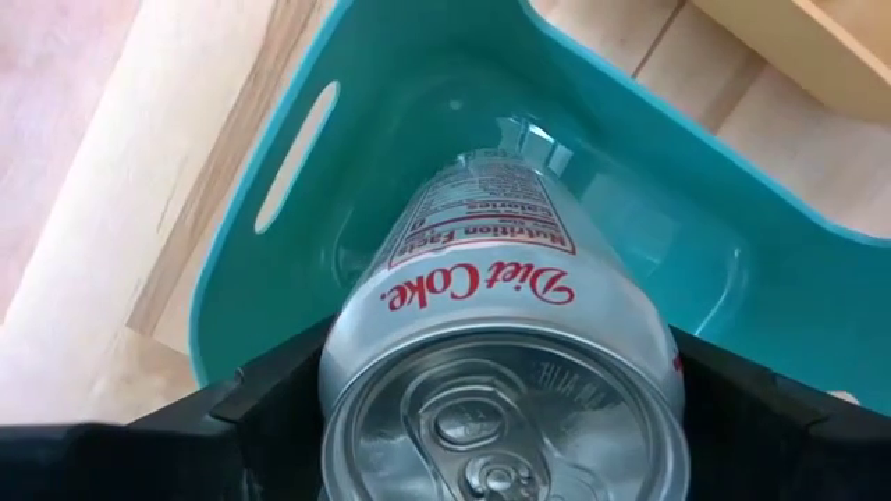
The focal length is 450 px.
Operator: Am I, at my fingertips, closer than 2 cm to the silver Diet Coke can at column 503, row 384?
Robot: no
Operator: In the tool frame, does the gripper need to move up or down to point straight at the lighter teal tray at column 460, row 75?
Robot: up
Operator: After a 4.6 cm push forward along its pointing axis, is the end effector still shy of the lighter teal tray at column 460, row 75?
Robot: yes
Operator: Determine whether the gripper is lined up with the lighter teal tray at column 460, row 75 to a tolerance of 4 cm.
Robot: no
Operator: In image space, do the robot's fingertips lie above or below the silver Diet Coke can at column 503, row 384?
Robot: above
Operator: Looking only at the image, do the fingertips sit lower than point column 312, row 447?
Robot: no
